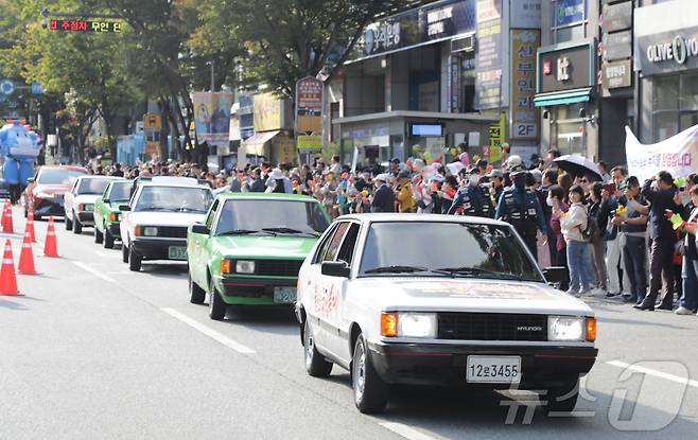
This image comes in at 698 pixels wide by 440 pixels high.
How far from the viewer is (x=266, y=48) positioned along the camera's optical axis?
152ft

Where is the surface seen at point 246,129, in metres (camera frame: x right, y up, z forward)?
(-5.49, 4.83, 72.75)

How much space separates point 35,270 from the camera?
22.3 m

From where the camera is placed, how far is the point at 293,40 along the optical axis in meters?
44.5

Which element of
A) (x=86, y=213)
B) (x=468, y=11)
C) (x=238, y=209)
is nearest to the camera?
(x=238, y=209)

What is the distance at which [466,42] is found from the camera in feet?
137

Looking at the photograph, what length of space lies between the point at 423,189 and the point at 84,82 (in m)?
51.6

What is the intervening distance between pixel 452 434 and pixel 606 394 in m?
2.24

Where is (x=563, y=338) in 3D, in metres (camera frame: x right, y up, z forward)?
(1.42, -0.79, 8.98)

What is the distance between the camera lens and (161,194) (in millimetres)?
24391

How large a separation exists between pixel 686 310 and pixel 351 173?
12.8m

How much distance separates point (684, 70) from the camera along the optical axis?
30.5m

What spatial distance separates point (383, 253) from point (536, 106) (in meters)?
28.8

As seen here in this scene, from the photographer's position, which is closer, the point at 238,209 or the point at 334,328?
the point at 334,328

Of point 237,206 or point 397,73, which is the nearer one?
point 237,206

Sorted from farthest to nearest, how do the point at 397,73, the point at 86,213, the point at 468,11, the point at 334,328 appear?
1. the point at 397,73
2. the point at 468,11
3. the point at 86,213
4. the point at 334,328

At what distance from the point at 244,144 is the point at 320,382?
196 ft

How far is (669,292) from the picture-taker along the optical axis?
57.6ft

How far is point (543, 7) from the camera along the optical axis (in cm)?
3822

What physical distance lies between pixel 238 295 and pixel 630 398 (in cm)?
588

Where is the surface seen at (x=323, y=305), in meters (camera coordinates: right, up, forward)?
(-0.20, -0.67, 10.64)

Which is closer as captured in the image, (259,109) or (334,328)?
(334,328)

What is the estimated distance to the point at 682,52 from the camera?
30.2 metres
